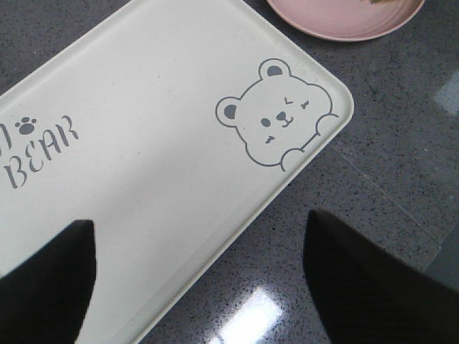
Question: how should the end effector move to reach the plate at pixel (331,13), relative to itself
[cm]
Answer: right: 16.2 cm / up: 4.3 cm / forward: 37.6 cm

Question: Is the tray at pixel (169,123) rightward of where the gripper currently is?
Answer: no

Question: What advance is still needed to bring the fingertips level with the tray at pixel (169,123)? [cm]
Answer: 28.6 cm

